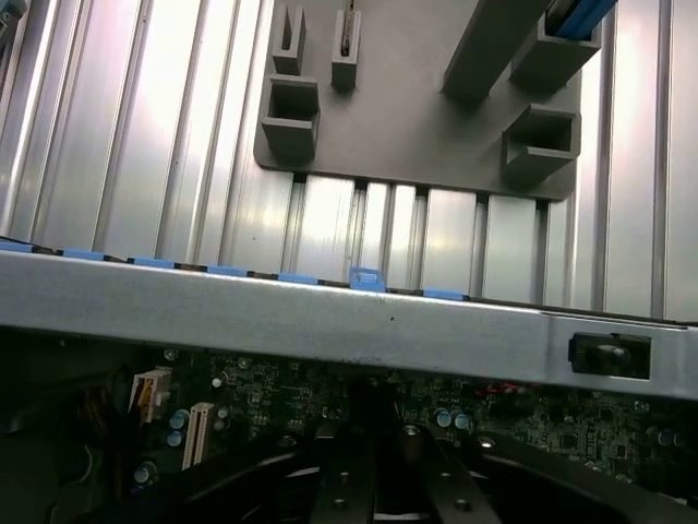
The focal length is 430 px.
camera range to the spot at pixel <24, 402> (cm) = 15.3
estimated depth of the spot at pixel <661, 181> (cm) = 28.4
est. distance the spot at pixel <74, 499> to the spot at pixel <654, 462> (cm) = 30.1
